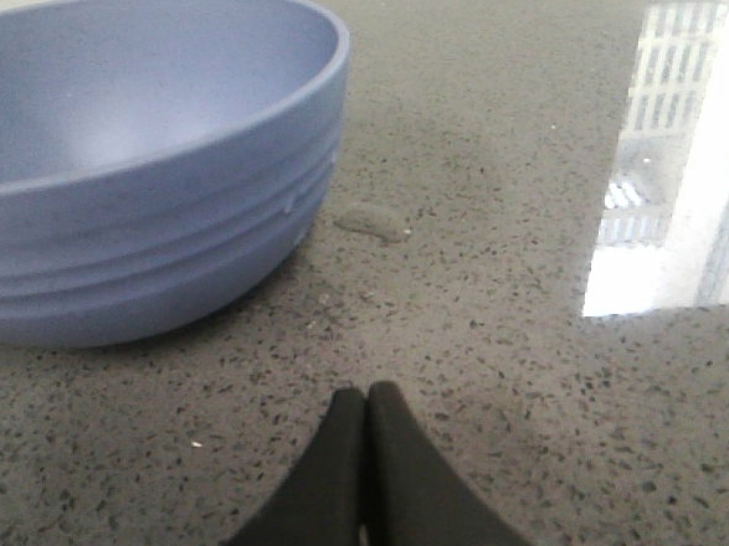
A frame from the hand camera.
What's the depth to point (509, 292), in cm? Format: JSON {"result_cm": 19.3}
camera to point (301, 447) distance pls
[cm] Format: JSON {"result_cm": 15.3}
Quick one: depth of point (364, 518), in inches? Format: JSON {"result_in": 3.8}
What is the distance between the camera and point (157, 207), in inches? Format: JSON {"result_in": 4.9}
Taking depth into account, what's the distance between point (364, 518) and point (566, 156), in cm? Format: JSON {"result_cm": 20.5}
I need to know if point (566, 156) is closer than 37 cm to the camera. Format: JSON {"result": true}
